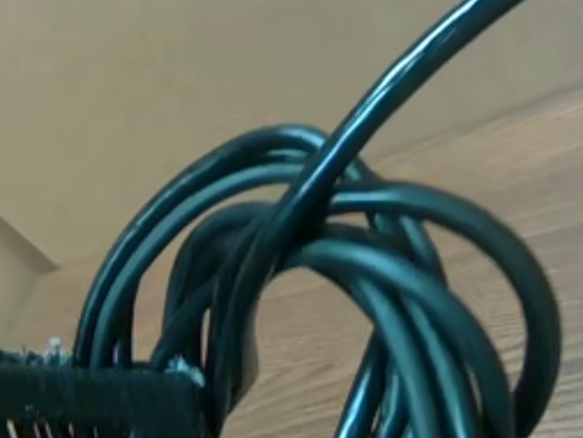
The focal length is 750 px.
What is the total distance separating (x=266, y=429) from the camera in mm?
627

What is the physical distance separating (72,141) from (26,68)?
0.370 feet

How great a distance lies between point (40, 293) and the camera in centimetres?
112.4

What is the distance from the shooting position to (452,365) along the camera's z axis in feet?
0.34

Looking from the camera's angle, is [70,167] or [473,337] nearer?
[473,337]

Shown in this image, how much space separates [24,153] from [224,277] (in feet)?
2.90

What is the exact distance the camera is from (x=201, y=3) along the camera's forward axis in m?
0.71

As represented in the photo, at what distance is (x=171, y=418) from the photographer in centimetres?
14.7

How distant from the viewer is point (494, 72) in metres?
0.70

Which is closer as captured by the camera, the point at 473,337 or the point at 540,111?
the point at 473,337

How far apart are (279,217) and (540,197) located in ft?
1.78

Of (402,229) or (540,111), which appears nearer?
(402,229)

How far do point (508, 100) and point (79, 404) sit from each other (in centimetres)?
63.3

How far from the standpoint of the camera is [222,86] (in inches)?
30.81

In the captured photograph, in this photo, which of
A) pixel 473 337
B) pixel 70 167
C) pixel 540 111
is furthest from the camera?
pixel 70 167

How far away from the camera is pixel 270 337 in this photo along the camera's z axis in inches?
27.95

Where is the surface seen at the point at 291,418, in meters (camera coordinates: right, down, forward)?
(-0.001, 0.167, 0.621)

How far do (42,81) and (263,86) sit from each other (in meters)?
0.27

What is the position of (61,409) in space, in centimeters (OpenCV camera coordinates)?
(-4.5, 3.7, 13.8)

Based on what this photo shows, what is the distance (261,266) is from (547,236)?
1.671 feet

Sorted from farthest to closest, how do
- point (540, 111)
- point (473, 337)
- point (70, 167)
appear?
point (70, 167), point (540, 111), point (473, 337)

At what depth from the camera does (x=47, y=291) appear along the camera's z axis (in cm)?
111.2

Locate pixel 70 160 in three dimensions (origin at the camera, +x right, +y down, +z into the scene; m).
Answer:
(-0.284, -0.075, 0.935)
